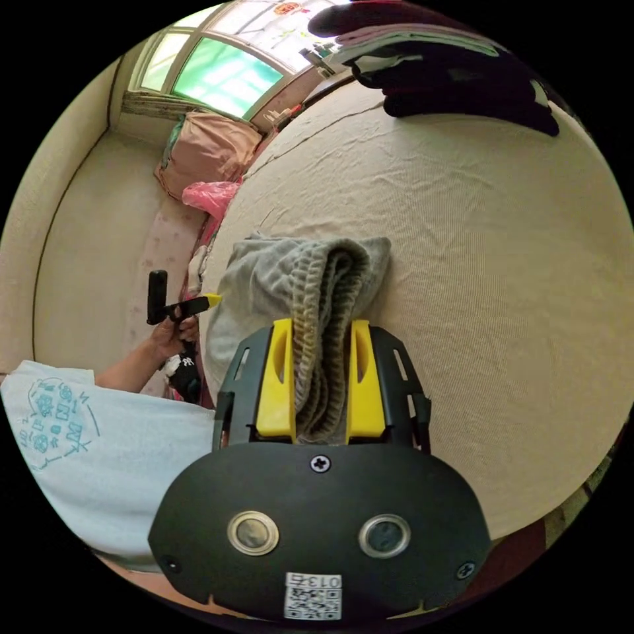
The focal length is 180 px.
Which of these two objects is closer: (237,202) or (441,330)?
(441,330)

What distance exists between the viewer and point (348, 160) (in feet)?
0.907

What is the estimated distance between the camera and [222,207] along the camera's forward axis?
897 mm

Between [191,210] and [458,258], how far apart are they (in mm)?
2851

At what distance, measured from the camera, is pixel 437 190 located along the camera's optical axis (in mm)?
165

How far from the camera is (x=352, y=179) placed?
10.19 inches

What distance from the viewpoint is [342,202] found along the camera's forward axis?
0.865 ft

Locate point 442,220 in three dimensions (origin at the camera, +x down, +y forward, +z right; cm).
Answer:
(-11.3, 16.1, 13.8)

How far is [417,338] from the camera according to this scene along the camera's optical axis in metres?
0.164

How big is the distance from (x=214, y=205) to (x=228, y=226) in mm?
461

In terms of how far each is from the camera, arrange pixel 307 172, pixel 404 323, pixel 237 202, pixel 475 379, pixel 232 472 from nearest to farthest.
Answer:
1. pixel 232 472
2. pixel 475 379
3. pixel 404 323
4. pixel 307 172
5. pixel 237 202

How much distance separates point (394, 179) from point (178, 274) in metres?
2.714

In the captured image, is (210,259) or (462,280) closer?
(462,280)

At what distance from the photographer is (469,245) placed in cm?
14.0

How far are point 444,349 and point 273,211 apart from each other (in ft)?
1.543

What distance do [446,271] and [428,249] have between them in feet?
0.102

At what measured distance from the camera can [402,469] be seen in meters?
0.041

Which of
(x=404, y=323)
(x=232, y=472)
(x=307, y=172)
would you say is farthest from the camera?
(x=307, y=172)

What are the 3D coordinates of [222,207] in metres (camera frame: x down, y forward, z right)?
(-0.682, 0.894, -0.579)

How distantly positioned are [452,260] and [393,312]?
83mm

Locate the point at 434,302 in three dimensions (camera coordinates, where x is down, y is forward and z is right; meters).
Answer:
(-0.019, 0.159, 0.112)

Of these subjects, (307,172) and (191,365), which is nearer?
(307,172)

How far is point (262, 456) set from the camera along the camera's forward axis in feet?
0.151
